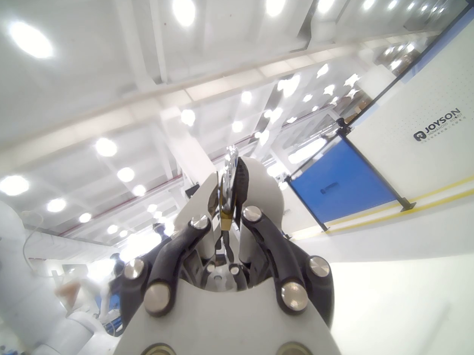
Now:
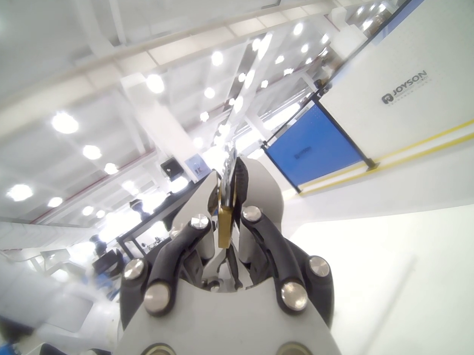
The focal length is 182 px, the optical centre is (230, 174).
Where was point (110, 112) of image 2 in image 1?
[146, 139]
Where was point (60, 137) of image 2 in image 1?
[99, 159]
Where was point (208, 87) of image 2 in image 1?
[236, 122]
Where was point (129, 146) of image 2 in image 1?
[159, 171]
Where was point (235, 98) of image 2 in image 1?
[261, 131]
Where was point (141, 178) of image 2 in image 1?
[166, 202]
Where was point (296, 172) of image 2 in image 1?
[322, 209]
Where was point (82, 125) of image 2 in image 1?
[120, 149]
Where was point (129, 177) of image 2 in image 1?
[155, 200]
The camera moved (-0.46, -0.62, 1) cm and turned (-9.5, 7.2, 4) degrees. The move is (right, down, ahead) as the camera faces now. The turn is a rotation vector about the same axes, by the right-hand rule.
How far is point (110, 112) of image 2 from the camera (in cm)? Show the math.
Same point in image 1: (146, 139)
Lens distortion: small
Without the rotation = (146, 139) rotated by (9.5, -7.2, -4) degrees = (108, 110)
Disparity in x = 108 - 110 = -2 px, too small to triangulate
Depth ≈ 328.6 cm
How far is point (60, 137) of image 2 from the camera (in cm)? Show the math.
Same point in image 1: (99, 159)
Lens distortion: too large to triangulate
Depth ≈ 306.0 cm
